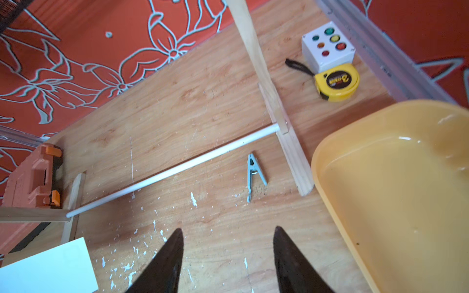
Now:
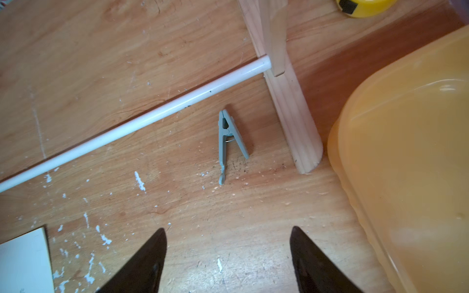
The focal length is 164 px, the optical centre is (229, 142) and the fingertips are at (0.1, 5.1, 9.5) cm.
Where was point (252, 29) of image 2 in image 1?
[268, 107]
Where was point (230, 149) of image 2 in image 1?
[255, 179]
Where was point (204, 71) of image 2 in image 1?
[239, 130]
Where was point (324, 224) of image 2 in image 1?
[320, 234]
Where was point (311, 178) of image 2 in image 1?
[309, 200]
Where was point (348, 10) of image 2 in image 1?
[325, 98]
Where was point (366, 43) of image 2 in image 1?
[340, 115]
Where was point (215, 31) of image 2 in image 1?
[247, 107]
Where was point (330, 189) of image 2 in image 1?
[323, 208]
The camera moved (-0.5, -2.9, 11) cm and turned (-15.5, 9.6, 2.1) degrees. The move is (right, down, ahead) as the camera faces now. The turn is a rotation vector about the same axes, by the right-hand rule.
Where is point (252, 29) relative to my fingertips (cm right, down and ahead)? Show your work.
In image 1: (268, 107)
Lens distortion: small, but non-square pixels can throw off triangulation
Depth by eye: about 18.9 cm
Right of the camera: about 2.6 cm
Down from the camera: about -12.1 cm
Offset = (right, down, depth) - fingertips = (2.6, -12.1, 18.9) - (0.1, 5.1, 9.5) = (2.5, -17.2, 9.4) cm
Between the fingers? no
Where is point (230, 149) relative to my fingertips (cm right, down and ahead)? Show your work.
In image 1: (255, 179)
Lens distortion: small, but non-square pixels can throw off triangulation
Depth by eye: about 19.4 cm
Right of the camera = (x - centre x) * depth / focal length = (230 - 229) * 19.4 / 164 = 0.1 cm
Down from the camera = (y - centre y) * depth / focal length = (149 - 142) * 19.4 / 164 = 0.8 cm
Offset = (right, down, depth) - fingertips = (0.1, 0.8, 19.4) - (0.1, 5.1, 9.5) = (0.0, -4.3, 9.9) cm
Between the fingers? no
